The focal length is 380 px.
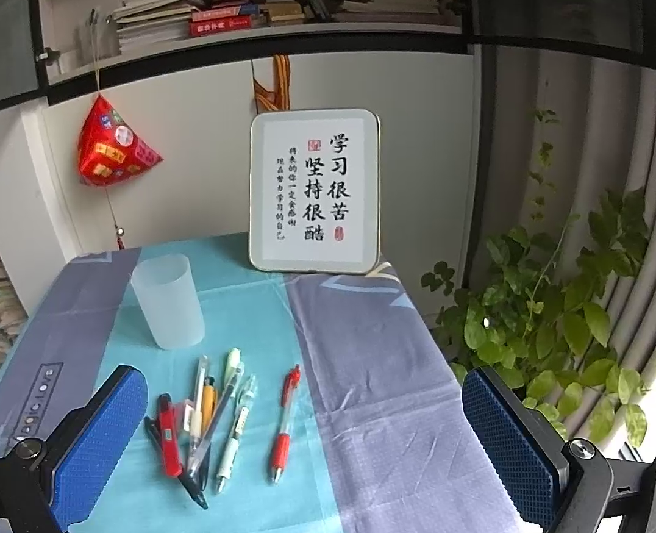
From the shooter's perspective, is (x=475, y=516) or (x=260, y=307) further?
(x=260, y=307)

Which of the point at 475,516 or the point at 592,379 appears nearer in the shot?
the point at 475,516

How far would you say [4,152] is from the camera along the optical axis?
1.980 feet

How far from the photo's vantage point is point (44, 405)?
325mm

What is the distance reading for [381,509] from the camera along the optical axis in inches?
9.94

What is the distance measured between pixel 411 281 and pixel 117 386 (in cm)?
100.8

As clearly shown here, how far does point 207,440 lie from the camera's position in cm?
30.1

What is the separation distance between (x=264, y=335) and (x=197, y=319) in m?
0.083

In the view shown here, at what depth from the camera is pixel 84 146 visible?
0.596m

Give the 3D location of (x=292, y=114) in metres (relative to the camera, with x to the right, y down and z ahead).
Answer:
(-0.050, -0.223, 0.520)

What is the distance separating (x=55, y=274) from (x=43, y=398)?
1.989 ft

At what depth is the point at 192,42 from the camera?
65.7 cm

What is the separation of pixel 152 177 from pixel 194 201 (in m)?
0.118

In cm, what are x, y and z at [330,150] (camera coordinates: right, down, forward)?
(0.5, -16.4, 51.9)

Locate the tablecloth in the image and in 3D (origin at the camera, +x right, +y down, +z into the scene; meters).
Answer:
(388,410), at (0.059, 0.136, 0.337)

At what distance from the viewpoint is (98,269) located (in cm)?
58.5

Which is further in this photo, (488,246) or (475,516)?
(488,246)

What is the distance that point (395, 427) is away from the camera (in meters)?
0.321
